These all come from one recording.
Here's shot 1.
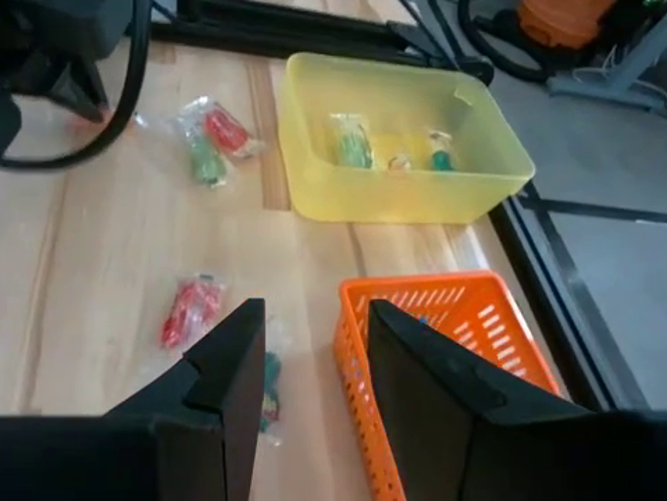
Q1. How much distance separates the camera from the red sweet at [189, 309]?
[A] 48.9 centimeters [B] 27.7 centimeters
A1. B

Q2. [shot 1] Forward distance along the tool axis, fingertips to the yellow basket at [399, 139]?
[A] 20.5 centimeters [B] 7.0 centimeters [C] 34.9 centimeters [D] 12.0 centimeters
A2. C

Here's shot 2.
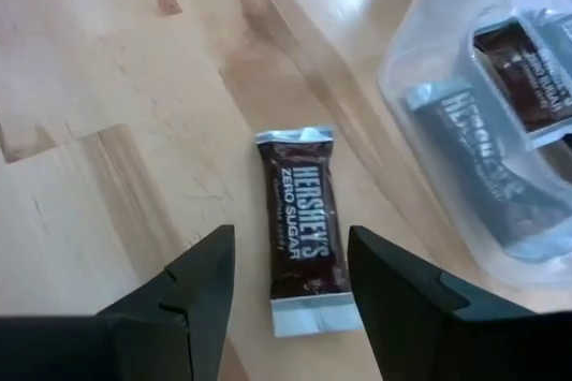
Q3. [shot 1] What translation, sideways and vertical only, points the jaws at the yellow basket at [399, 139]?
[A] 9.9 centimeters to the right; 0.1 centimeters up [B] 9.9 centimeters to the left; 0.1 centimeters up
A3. A

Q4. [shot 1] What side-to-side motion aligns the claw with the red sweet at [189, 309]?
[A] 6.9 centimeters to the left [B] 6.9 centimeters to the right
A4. A

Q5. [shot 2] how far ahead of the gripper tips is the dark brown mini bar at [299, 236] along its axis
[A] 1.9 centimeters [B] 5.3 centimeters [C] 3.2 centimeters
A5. A

